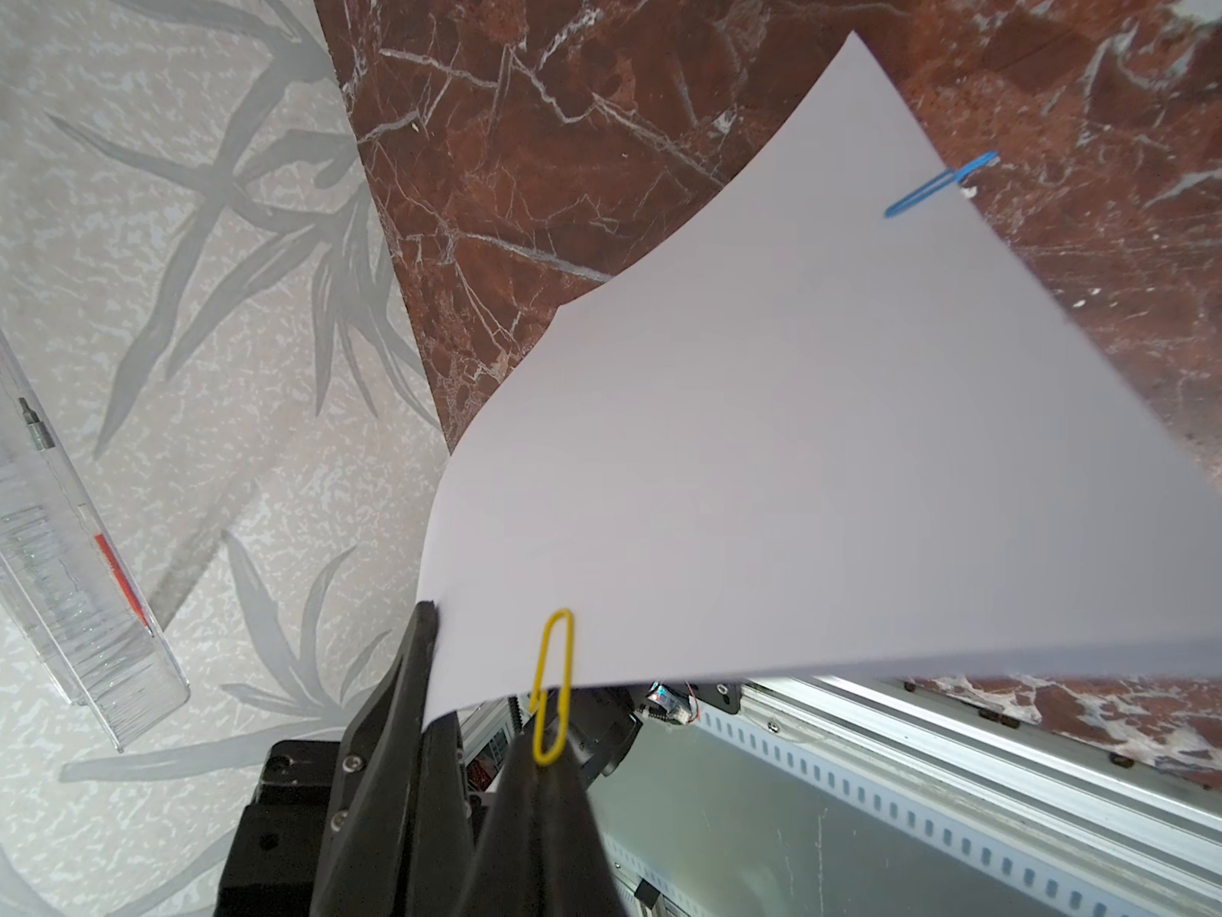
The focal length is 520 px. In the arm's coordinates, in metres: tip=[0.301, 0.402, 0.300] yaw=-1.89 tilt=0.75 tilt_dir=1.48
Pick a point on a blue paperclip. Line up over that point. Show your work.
Blue paperclip: at (983, 160)
Going straight down, the gripper lands at: (916, 313)
Offset right in the image ≈ 0.002 m
Offset up in the image ≈ 0.066 m
Image right, in the arm's axes = (cos(yaw), sin(yaw)) = (cos(-1.89), sin(-1.89)) = (-0.314, -0.949)
Image up, in the arm's axes = (-sin(yaw), cos(yaw)) = (0.949, -0.314)
Move = offset right × image right + offset up × image up = 0.002 × (-0.314, -0.949) + 0.066 × (0.949, -0.314) = (0.062, -0.023) m
Goal = tip + move = (0.301, 0.402) + (0.062, -0.023) = (0.363, 0.379) m
Length of the move = √(0.062² + (-0.023)²) = 0.066 m
Lined up before the move (within 0.02 m)? 0.066 ≥ 0.02, so no
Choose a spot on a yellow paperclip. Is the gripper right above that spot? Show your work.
Yellow paperclip: at (545, 759)
Going straight down, the gripper lands at: (916, 313)
Offset right in the image ≈ 0.005 m, after correcting for the viewing angle (in raw pixels, the point is left of the landing spot)
Offset up in the image ≈ 0.011 m, after correcting for the viewing angle (in raw pixels, the point is below the landing spot)
Image right, in the arm's axes = (cos(yaw), sin(yaw)) = (cos(-1.89), sin(-1.89)) = (-0.314, -0.949)
Image up, in the arm's axes = (-sin(yaw), cos(yaw)) = (0.949, -0.314)
Move = offset right × image right + offset up × image up = 0.005 × (-0.314, -0.949) + 0.011 × (0.949, -0.314) = (0.009, -0.008) m
Goal = tip + move = (0.301, 0.402) + (0.009, -0.008) = (0.310, 0.394) m
Length of the move = √(0.009² + (-0.008)²) = 0.012 m
Lined up (within 0.02 m)? 0.012 < 0.02, so yes
